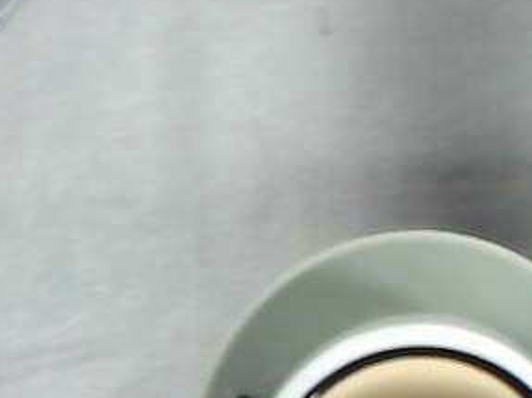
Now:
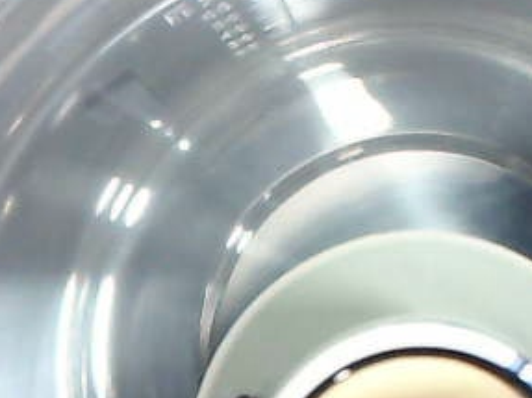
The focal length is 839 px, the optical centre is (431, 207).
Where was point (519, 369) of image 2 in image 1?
moved
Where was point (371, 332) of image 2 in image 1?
moved
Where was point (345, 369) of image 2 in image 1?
moved
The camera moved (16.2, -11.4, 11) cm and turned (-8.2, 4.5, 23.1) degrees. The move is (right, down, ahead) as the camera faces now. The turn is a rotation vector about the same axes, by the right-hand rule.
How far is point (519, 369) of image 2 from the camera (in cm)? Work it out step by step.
Same point in image 1: it moved, so can't triangulate
Depth by eye ≈ 9.8 cm
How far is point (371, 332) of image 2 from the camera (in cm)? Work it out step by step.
Same point in image 1: it moved, so can't triangulate
Depth by eye ≈ 9.8 cm
